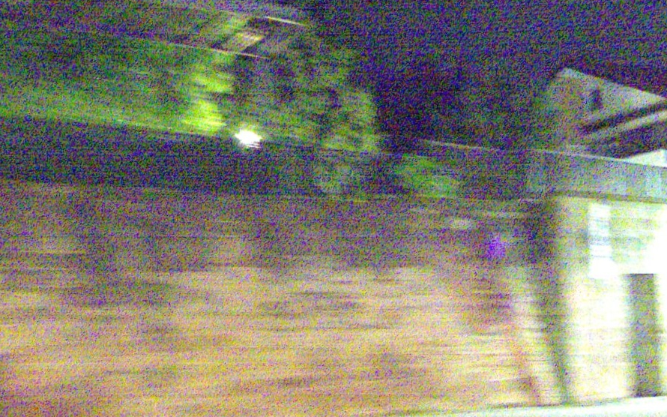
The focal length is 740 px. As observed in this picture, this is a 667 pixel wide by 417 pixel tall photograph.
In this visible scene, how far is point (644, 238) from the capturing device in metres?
14.0

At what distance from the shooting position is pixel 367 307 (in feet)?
33.4

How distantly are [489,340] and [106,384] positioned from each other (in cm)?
614

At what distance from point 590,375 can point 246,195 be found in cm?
694

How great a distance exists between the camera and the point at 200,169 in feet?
33.2

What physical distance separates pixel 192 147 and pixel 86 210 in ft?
9.27

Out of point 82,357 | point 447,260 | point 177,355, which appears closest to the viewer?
point 82,357

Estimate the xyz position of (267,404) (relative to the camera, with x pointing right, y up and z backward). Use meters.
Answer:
(-0.82, -2.33, -8.95)

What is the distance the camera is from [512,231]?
40.1 ft

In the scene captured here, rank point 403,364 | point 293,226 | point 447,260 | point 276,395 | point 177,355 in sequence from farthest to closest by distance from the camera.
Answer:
point 447,260 → point 403,364 → point 293,226 → point 276,395 → point 177,355

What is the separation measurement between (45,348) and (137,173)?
333 cm

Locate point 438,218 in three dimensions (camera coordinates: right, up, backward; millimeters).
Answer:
(1545, -161, -11236)

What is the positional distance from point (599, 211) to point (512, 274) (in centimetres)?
207

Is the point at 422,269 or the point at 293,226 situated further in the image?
the point at 422,269

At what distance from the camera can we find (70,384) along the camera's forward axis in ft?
24.8

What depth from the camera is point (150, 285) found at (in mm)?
8342

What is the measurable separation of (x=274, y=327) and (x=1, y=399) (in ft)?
11.1

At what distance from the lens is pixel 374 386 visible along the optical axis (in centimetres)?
1003

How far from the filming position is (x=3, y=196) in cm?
764

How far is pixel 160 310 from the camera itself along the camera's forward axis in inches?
330

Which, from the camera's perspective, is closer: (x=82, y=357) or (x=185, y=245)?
(x=82, y=357)

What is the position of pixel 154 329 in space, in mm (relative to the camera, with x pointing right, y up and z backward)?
(-2059, -1323, -8247)

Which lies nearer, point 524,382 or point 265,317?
point 265,317
